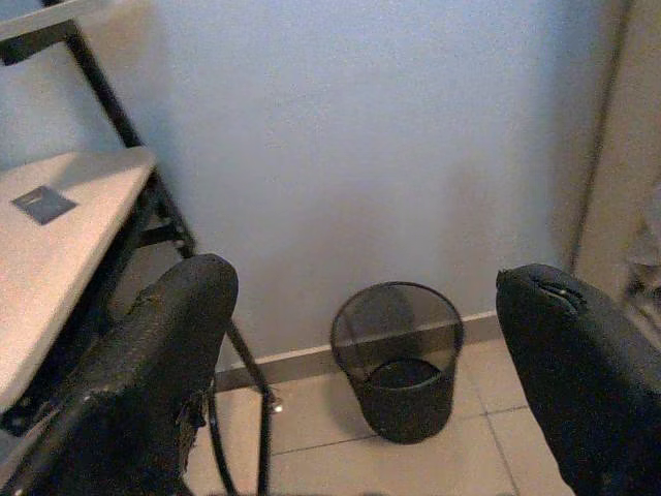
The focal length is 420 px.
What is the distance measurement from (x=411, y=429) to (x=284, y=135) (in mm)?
627

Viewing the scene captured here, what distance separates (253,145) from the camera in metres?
0.712

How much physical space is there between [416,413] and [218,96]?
68.6 centimetres

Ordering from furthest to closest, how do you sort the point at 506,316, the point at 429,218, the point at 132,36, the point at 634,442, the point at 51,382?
the point at 429,218, the point at 132,36, the point at 51,382, the point at 506,316, the point at 634,442

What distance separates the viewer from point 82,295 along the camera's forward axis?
44.2 centimetres

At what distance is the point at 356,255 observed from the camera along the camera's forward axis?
0.861 meters

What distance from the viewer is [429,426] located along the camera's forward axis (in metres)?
0.862

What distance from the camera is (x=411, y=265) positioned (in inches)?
34.64

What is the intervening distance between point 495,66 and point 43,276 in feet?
2.209

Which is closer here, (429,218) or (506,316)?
(506,316)

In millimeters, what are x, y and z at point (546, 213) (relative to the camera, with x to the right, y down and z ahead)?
(414, -72, 814)

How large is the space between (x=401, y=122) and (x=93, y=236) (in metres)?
0.486

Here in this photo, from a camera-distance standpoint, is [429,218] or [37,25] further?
[429,218]

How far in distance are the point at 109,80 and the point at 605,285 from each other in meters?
0.912

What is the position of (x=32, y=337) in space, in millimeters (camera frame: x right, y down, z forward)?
(-271, 78, 374)

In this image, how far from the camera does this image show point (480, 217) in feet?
2.680

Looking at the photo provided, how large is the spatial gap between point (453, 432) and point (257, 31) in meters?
0.831

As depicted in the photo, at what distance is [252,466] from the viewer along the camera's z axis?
0.884m

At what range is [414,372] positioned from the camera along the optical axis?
0.980 m

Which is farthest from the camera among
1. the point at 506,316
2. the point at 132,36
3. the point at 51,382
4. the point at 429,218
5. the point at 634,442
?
the point at 429,218

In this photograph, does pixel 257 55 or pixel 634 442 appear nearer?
pixel 634 442

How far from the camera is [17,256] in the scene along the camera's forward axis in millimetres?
476

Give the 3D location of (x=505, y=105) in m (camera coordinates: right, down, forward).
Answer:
(0.282, -0.238, 0.687)
